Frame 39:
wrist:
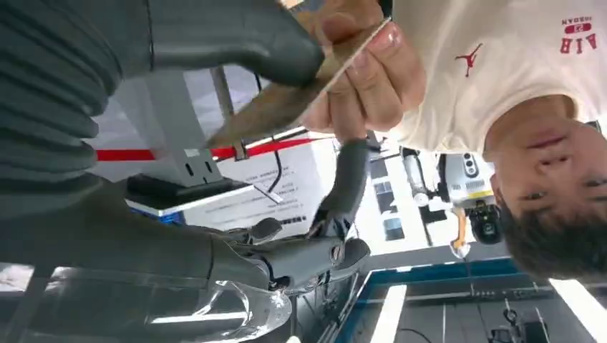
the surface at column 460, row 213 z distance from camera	6 feet
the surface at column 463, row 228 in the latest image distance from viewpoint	6 feet
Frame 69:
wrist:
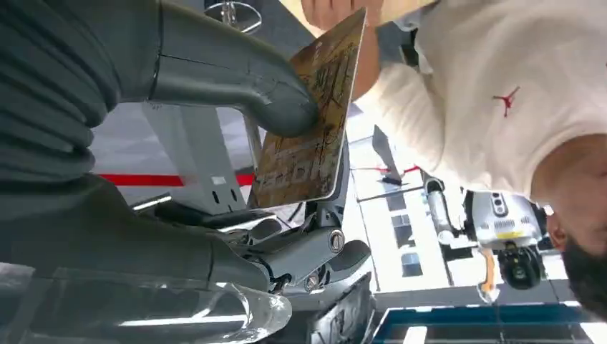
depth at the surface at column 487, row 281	5 feet
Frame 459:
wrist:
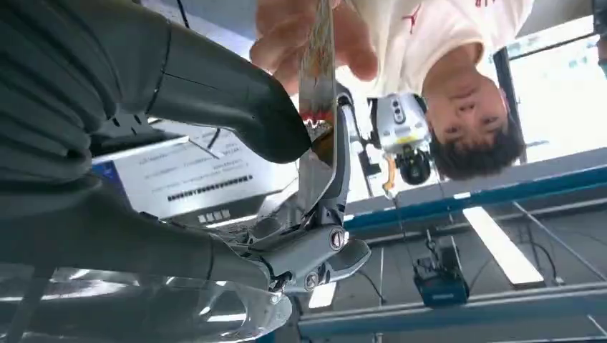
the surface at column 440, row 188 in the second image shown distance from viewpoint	6 feet
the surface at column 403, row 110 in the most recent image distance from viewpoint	6 feet
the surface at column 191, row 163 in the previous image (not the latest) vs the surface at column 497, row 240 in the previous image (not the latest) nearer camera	the surface at column 191, row 163 in the previous image (not the latest)
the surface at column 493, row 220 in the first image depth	6 feet
